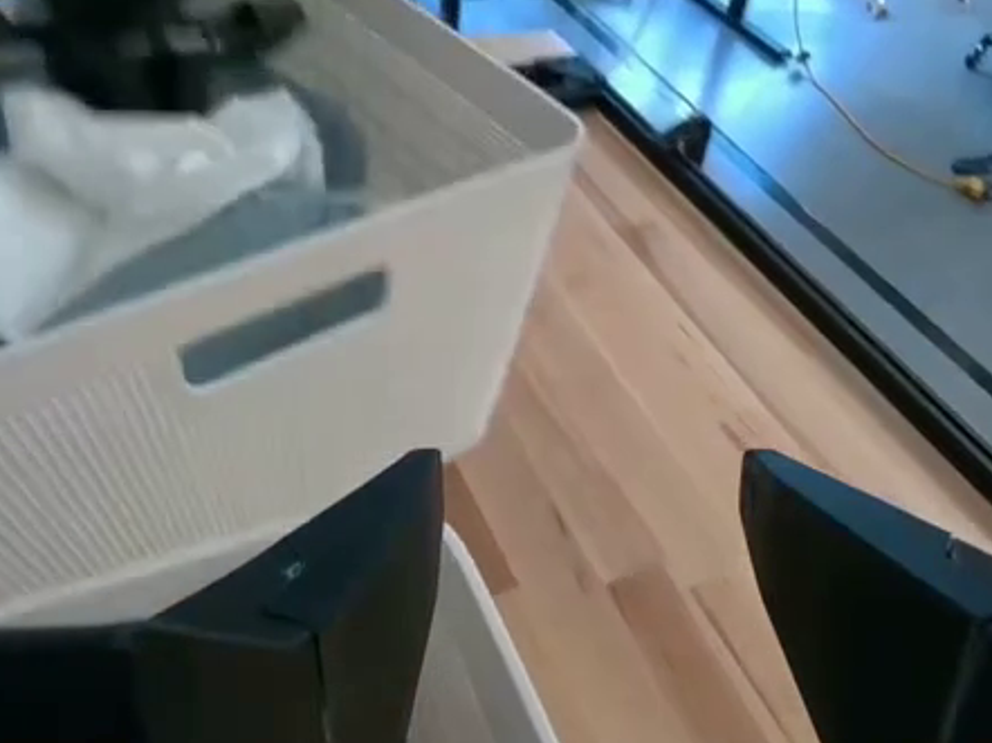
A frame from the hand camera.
The depth of the white garment @ column 124, row 162 is 11 in.
Aligning the TCP with the white garment @ column 124, row 162 requires a shift to the left.
